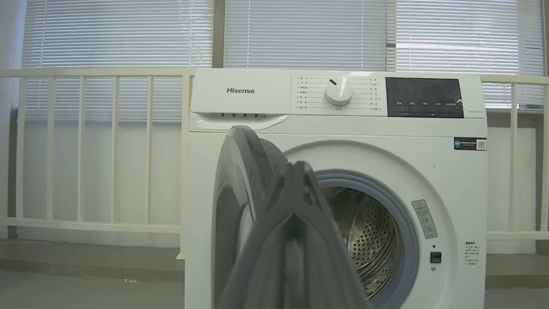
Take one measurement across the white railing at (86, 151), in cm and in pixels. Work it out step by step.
Physical span: about 71.4 cm
Endpoints: (86, 230), (88, 68)
Span in pixels = sqrt((88 - 86)^2 + (230 - 68)^2) = 162 px
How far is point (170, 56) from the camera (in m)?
1.36
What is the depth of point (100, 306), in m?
0.98
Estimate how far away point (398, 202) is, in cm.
51.6
